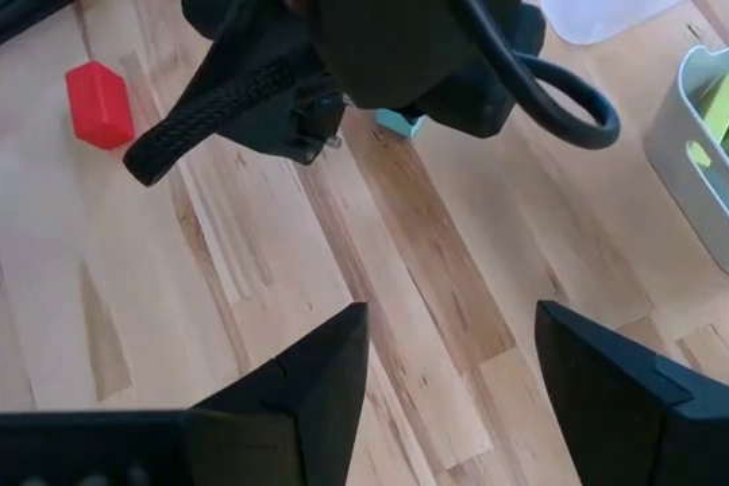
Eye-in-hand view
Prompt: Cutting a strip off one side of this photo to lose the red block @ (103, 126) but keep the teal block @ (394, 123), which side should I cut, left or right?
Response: Left.

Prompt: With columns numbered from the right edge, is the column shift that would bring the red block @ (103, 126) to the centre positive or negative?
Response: Negative.

